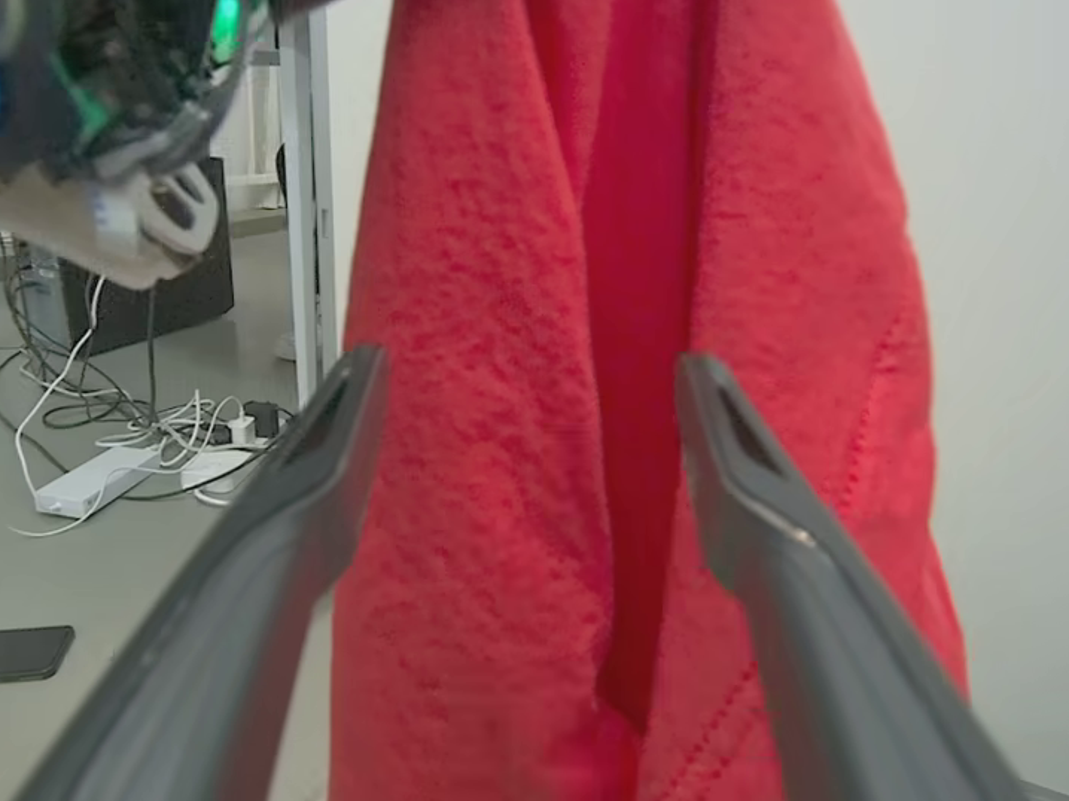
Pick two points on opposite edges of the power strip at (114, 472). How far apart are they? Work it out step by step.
Physical size ≈ 21.4 cm
Endpoints: (41, 515), (156, 448)
Size in pixels = √((156 − 41)² + (515 − 448)²) = 133 px
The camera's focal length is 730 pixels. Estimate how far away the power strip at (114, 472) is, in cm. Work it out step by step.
Distance from the camera = focal length × physical size ÷ size in pixels = 730 × 21.4 ÷ 133 = 117.5 cm
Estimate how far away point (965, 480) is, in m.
0.610
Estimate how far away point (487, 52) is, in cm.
10.6
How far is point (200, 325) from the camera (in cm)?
218.7
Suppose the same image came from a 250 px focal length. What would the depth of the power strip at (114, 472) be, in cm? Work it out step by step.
Distance from the camera = focal length × physical size ÷ size in pixels = 250 × 21.4 ÷ 133 = 40.2 cm
